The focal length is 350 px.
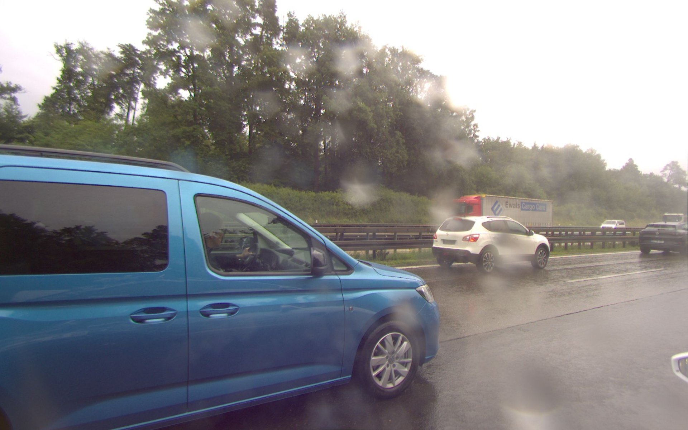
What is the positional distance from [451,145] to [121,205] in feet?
210

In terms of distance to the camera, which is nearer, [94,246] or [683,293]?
[94,246]

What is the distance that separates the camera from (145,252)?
80.3 inches

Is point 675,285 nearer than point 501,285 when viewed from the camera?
No

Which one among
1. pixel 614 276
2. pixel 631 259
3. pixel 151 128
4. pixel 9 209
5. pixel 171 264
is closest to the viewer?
pixel 9 209

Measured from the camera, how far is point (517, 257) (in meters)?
11.0

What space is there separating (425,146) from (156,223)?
62322 millimetres

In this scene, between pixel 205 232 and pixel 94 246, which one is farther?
pixel 205 232

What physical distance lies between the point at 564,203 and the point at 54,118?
94985 mm

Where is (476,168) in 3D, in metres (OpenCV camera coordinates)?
(29.30, -10.50, 79.35)

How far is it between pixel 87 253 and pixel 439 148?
215 feet

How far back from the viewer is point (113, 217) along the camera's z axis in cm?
201

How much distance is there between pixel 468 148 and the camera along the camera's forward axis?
69429 millimetres

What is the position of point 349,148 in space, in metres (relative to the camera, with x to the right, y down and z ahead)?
(0.38, -10.56, 55.82)

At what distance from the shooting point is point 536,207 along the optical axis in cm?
4339

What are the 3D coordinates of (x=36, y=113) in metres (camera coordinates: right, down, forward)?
(-53.43, -17.31, 60.69)

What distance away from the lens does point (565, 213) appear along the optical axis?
251 ft

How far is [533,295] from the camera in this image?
10.9 metres

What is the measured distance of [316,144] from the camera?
49666 millimetres

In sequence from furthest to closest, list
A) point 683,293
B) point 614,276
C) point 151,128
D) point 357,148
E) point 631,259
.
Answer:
point 357,148
point 151,128
point 631,259
point 683,293
point 614,276

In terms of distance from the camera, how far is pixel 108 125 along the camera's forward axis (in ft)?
136

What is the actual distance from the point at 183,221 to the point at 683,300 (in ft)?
49.6

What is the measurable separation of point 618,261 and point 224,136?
124ft
